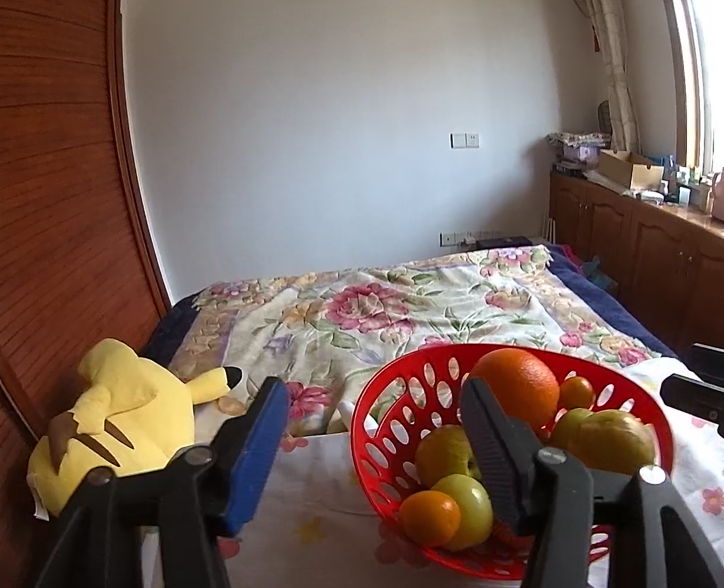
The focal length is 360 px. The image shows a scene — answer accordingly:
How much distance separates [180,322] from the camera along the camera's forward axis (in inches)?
42.96

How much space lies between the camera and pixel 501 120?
182.5cm

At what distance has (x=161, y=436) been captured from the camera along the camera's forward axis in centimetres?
52.5

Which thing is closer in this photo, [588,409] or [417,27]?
[588,409]

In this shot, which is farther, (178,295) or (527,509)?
(178,295)

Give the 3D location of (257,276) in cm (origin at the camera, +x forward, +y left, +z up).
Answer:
(215.3, 64.0, 10.4)

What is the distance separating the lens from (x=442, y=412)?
1.051 ft

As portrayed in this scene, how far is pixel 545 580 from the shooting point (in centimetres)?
4.1

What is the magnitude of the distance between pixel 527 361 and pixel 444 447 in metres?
0.096

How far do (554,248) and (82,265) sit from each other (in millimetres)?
1676

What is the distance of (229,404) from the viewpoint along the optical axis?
30.35 inches

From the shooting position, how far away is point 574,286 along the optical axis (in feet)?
3.685

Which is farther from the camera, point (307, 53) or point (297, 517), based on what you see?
point (307, 53)

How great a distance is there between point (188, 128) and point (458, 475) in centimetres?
209.6

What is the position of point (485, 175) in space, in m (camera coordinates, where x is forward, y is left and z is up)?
(1.973, -0.728, 0.701)

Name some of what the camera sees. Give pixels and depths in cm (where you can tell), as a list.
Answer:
- wooden slatted wardrobe [26, 196]
- red perforated basket [364, 431]
- floral quilt [408, 302]: 115.6 cm
- yellow plush toy [120, 414]: 48.7 cm
- white flower-print cloth [320, 578]: 21.7 cm

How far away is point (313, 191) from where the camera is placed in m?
1.951

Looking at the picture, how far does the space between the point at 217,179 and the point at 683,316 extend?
7.914ft
